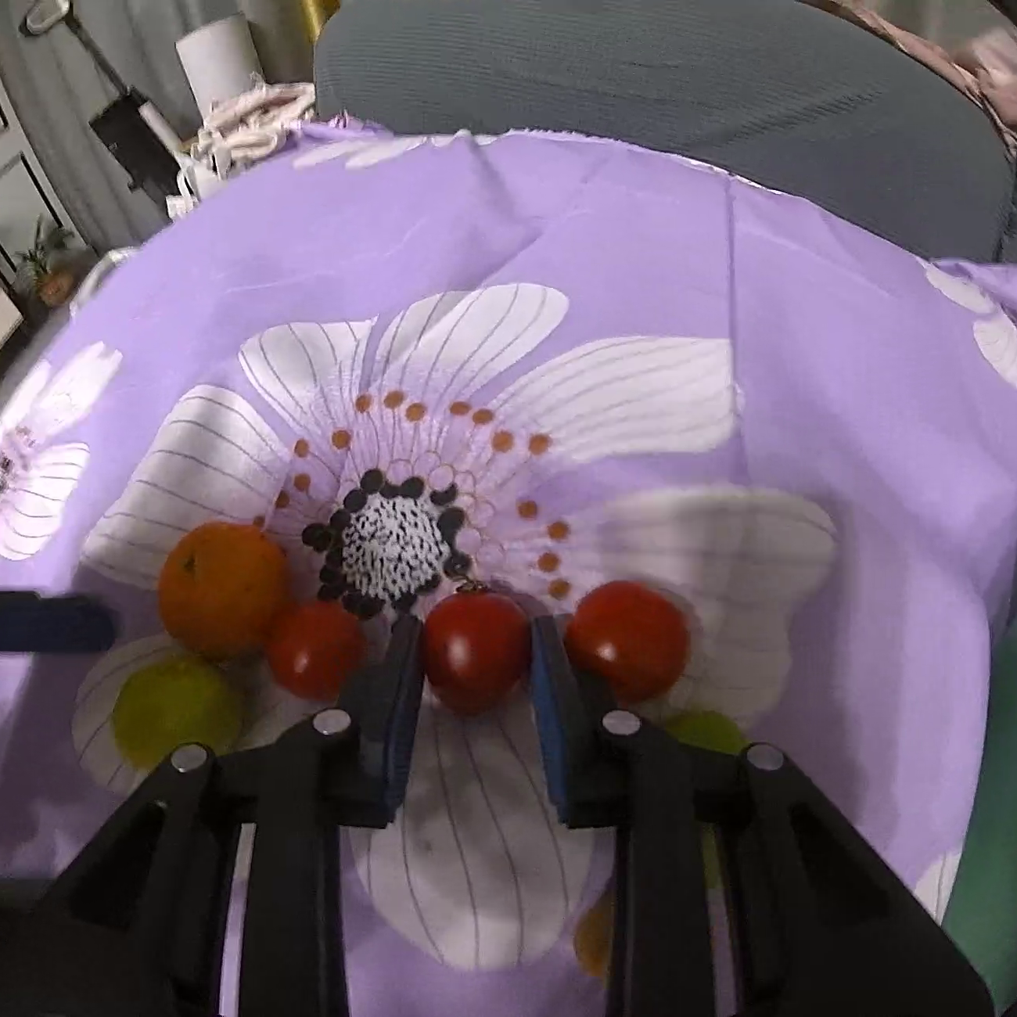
Input: Could you tell me whether the brighter red tomato seen at column 476, row 637 would fit into a gap 70 mm wide?
Output: Yes.
Input: What's the spatial distance between the orange fruit seen at column 224, row 584 and the green fruit seen at column 175, row 701? Use a full sentence.
Output: The orange fruit seen at column 224, row 584 and the green fruit seen at column 175, row 701 are 36 mm apart.
